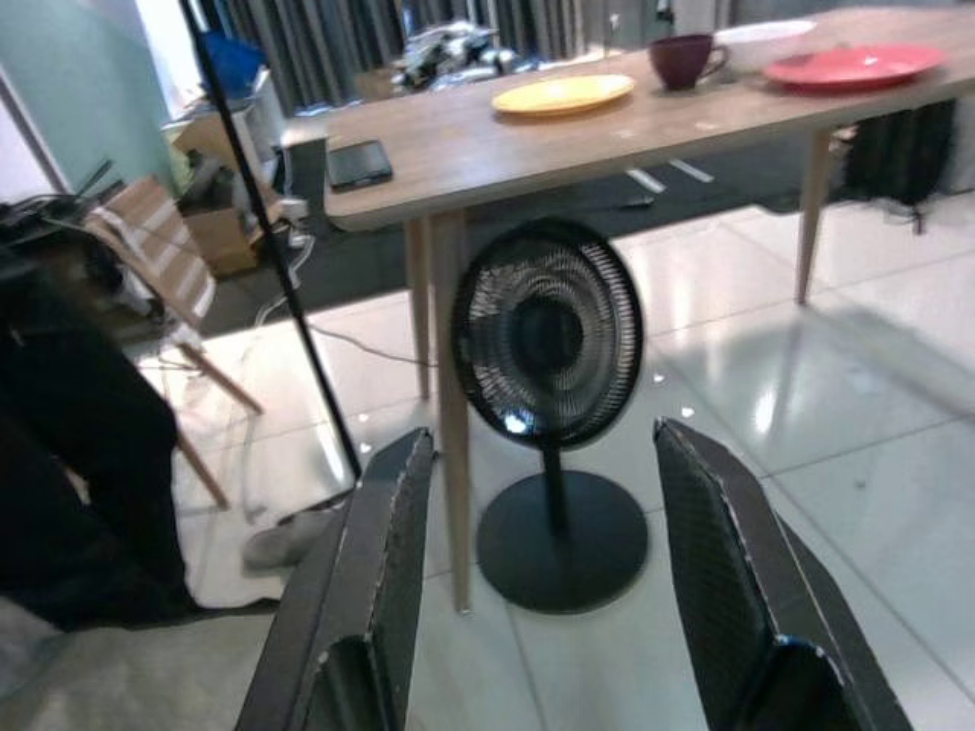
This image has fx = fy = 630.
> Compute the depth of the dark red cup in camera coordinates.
Approximately 84.8 cm.
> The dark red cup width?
Approximately 6.3 cm.
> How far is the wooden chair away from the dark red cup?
Approximately 92.6 cm.
